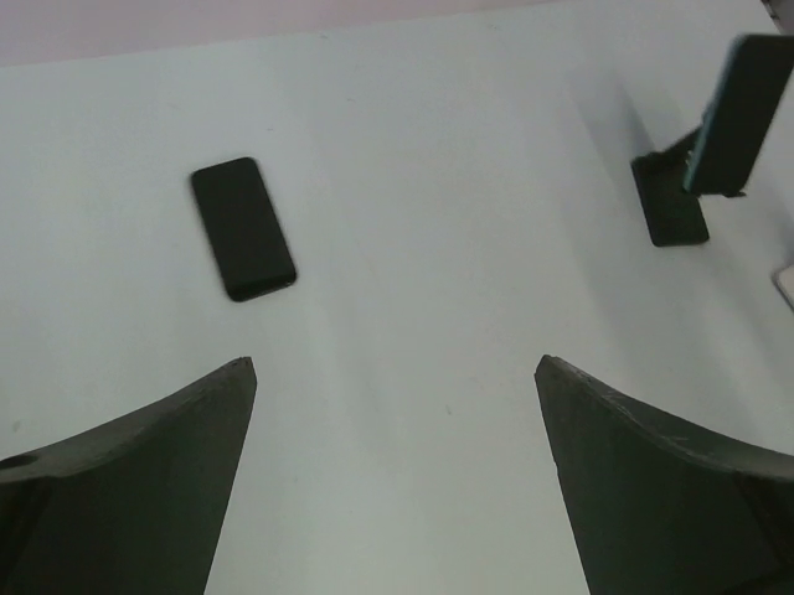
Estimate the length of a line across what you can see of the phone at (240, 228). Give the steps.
Actual size ≈ 7.0 cm
Edge pixels: (208, 239), (276, 217)
Size in the image = √((276 − 208)² + (239 − 217)²) = 71 px
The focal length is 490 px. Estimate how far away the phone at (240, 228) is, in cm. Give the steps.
Distance = focal length × actual size ÷ size in the image = 490 × 7.0 ÷ 71 = 48.3 cm
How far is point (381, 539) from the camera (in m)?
0.43
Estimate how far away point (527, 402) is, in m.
0.48
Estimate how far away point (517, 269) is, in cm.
52.2
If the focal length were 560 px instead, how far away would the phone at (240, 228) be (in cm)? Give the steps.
Distance = focal length × actual size ÷ size in the image = 560 × 7.0 ÷ 71 = 55.2 cm
